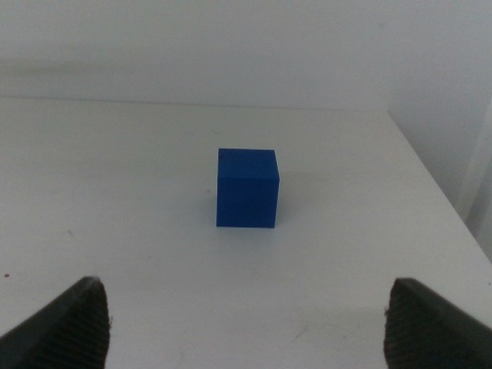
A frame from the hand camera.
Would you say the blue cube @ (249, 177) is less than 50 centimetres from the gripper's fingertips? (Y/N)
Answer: Y
